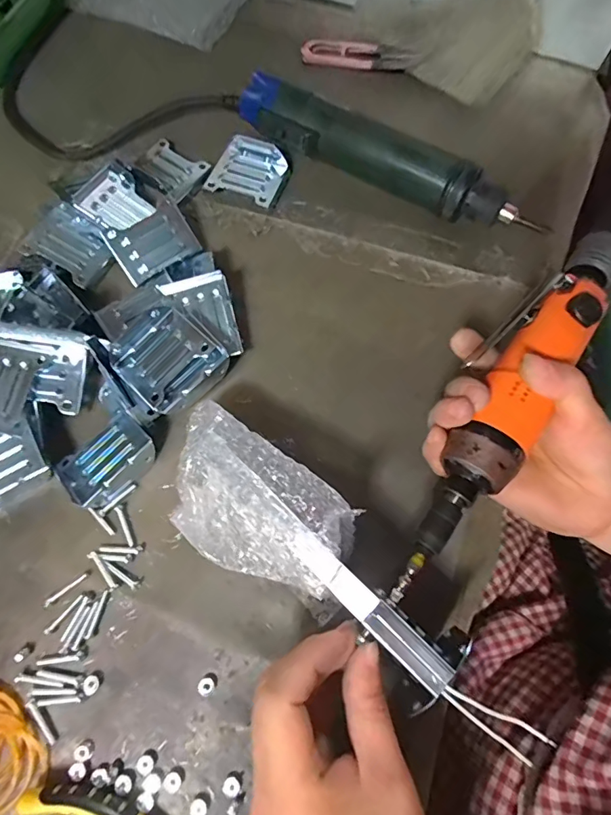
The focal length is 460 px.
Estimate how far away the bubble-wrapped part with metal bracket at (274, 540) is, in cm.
23.8
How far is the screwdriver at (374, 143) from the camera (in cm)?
35.8
